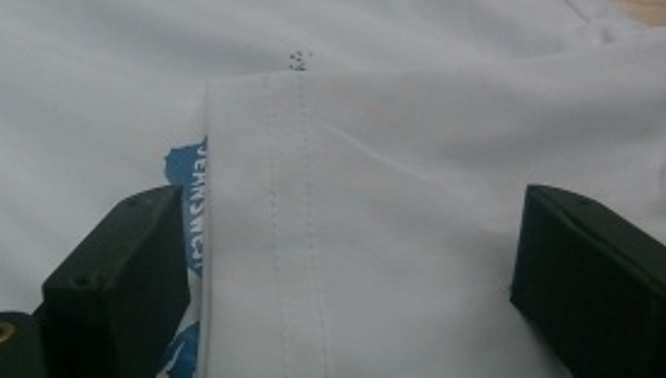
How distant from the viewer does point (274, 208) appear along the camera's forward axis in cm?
9.5

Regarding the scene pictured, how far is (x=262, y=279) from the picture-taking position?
89 millimetres

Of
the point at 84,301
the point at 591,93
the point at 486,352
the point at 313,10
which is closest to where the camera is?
the point at 84,301

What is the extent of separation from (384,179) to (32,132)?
0.074 m

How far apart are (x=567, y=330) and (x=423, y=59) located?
0.227 ft

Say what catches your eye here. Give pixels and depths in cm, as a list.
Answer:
- stitched sleeve hem [293, 264]: 9.1 cm

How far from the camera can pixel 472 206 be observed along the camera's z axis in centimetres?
9.9

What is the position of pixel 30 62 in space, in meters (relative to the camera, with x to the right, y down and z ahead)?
(-0.072, -0.030, 0.123)

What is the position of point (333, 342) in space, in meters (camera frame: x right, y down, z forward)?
(0.000, 0.024, 0.084)

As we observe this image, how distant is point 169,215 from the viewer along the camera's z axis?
8.2 cm

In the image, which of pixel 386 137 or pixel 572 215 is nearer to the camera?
pixel 572 215

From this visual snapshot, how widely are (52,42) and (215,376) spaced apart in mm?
96

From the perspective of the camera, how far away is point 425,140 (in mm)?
104

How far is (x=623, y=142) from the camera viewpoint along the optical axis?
10.7 centimetres

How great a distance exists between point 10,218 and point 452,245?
0.081 m

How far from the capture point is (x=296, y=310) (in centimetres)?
8.7

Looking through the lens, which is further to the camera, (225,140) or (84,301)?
(225,140)

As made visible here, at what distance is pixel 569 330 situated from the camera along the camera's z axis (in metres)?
0.079
